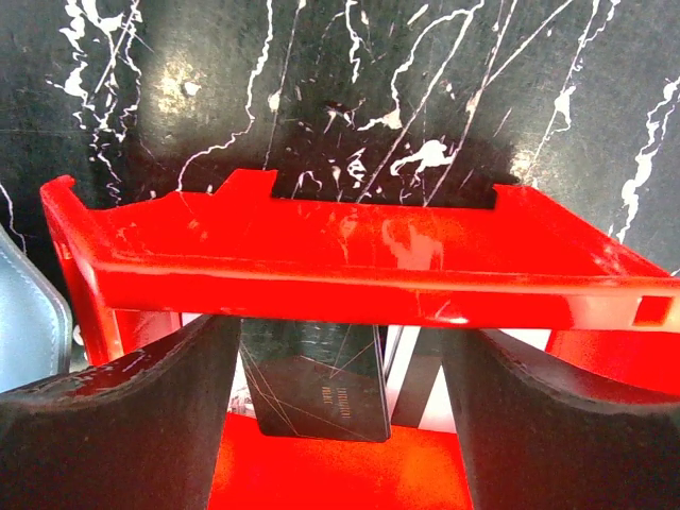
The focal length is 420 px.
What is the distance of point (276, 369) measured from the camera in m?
0.163

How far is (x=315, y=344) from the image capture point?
6.24 inches

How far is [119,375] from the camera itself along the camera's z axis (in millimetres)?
83

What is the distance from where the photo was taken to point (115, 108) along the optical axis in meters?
0.135

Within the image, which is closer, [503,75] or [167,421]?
[167,421]

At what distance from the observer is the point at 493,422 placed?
0.312ft

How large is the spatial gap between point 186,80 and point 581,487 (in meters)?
0.145

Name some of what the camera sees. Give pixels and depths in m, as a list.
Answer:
- red tray [319, 266]: 0.080 m

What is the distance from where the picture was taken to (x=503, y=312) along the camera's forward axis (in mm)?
84

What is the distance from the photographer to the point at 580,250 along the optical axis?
0.343ft

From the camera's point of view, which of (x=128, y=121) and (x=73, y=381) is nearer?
(x=73, y=381)

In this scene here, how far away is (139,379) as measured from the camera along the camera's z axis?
81 millimetres

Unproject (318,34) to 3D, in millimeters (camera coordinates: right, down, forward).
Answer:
(-8, -70, 128)

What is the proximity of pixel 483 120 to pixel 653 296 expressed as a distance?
3.17 inches

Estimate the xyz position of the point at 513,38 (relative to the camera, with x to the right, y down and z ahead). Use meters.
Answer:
(0.053, -0.070, 0.130)

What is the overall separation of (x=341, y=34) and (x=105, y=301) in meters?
0.103

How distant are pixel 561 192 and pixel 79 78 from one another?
169 mm

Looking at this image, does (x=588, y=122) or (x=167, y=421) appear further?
(x=588, y=122)
